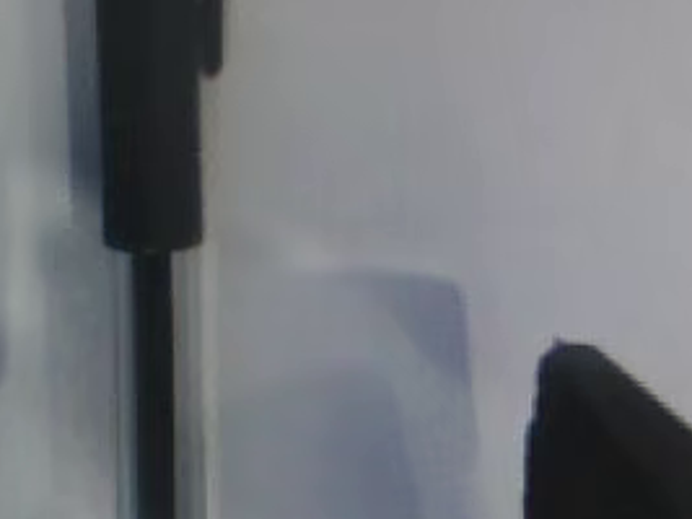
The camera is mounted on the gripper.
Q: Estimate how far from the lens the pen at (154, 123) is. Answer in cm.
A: 12.2 centimetres
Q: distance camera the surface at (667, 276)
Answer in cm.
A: 13.8 centimetres
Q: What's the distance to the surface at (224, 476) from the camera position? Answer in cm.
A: 13.8 centimetres
